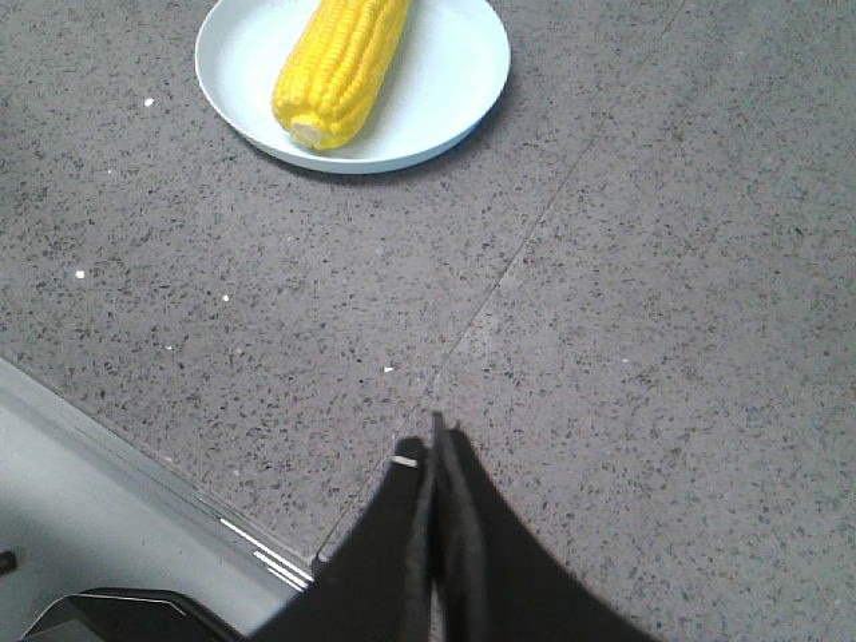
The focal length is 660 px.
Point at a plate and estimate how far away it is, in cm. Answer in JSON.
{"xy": [455, 67], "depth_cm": 41.1}
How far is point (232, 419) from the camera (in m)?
0.29
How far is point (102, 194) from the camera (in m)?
0.35
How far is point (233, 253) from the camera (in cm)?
33.4
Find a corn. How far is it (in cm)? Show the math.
Pixel: (340, 67)
Edges: (297, 43), (382, 85)
Size in the image = sqrt((382 - 297)^2 + (85 - 43)^2) = 95 px
True size ≈ 4.9 cm
Depth = focal length * true size / size in the image = 660 * 4.9 / 95 = 34.0 cm
